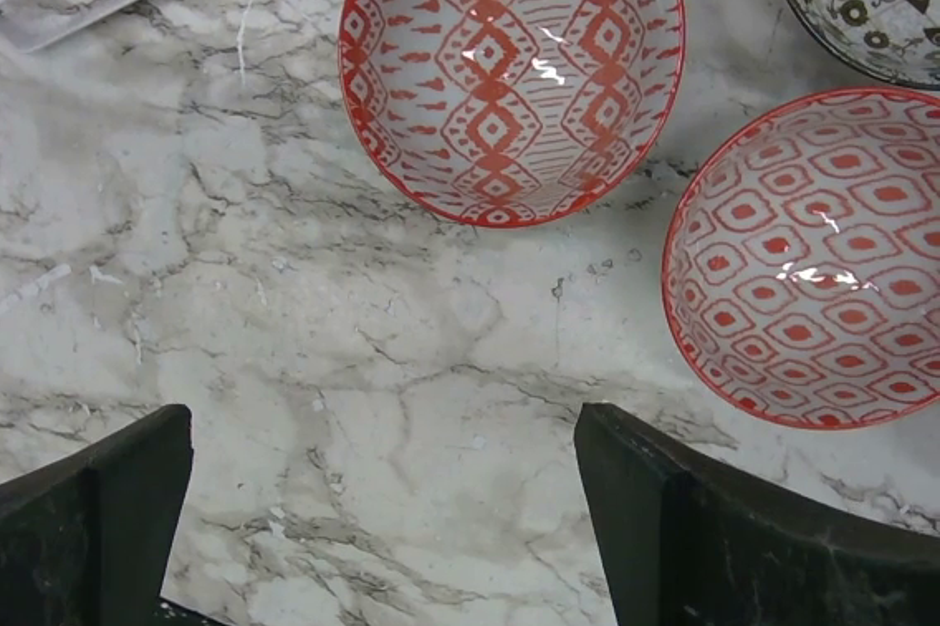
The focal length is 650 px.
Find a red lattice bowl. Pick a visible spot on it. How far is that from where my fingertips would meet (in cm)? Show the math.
Where the fingertips would meet: pixel (383, 414), depth: about 14.9 cm
Red lattice bowl: pixel (512, 65), depth: about 26.7 cm
Ahead = object depth - fingertip depth = 26.7 - 14.9 = 11.8 cm
Right of the fingertips: about 4.7 cm
Down from the fingertips: about -12.9 cm
Straight-line distance = sqrt(ahead^2 + right^2 + down^2) = sqrt(11.8^2 + 4.7^2 + (-12.9)^2) = 18.1 cm
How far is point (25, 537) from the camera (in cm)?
8.3
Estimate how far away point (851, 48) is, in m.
0.228
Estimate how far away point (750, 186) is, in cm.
26.0
